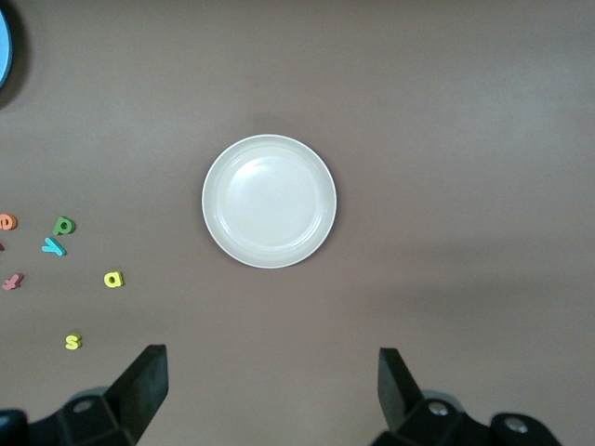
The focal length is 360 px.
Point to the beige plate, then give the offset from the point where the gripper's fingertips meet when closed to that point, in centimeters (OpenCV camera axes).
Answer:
(269, 201), offset (-3.6, -9.5, 39.0)

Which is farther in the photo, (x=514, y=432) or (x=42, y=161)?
(x=42, y=161)

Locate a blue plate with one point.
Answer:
[3, 45]

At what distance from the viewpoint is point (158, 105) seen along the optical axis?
21.28 inches

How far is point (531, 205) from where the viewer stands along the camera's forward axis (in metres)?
0.553

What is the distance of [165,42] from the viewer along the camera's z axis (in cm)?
52.8

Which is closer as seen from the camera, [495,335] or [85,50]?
[85,50]

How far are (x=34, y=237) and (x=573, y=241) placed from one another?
33.57 inches

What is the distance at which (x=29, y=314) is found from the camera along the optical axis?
587mm

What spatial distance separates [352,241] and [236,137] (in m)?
0.240

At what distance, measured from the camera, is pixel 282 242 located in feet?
1.839

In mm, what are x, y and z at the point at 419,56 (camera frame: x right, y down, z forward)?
(176, -248, 526)

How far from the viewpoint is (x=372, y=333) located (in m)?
0.583

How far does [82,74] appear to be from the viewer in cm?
53.6

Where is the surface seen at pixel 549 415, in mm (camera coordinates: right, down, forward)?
(418, 320, 596)

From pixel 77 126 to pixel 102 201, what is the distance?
0.118m

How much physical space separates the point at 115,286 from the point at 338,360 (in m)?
0.383

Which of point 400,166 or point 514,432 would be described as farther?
point 400,166

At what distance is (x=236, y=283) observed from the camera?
1.891ft
